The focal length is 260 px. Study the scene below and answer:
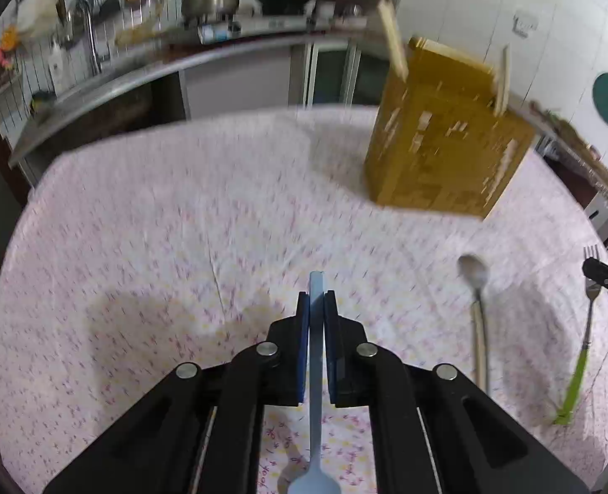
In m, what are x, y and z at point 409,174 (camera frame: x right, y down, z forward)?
(0.098, -0.067, 0.219)

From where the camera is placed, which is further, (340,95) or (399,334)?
(340,95)

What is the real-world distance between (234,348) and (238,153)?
8.76 inches

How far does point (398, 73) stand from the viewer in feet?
0.596

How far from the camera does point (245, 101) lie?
3.161 ft

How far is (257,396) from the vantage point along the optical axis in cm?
5.6

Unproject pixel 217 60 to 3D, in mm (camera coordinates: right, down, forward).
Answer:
(-322, -668, 715)

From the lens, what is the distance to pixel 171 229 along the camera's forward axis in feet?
0.716

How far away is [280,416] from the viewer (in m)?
0.142

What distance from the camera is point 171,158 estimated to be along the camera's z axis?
0.282 m

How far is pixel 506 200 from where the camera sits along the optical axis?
0.287m

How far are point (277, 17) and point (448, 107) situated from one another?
1.076 metres

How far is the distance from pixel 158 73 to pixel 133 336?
2.524ft

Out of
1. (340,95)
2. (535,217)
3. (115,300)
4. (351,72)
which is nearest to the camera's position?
(115,300)

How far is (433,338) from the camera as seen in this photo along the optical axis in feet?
0.584

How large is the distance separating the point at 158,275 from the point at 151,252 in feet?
0.084

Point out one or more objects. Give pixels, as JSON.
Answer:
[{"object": "green-handled fork", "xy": [575, 382]}, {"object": "light blue spoon", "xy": [314, 488]}]

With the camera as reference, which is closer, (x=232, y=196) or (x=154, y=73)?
(x=232, y=196)
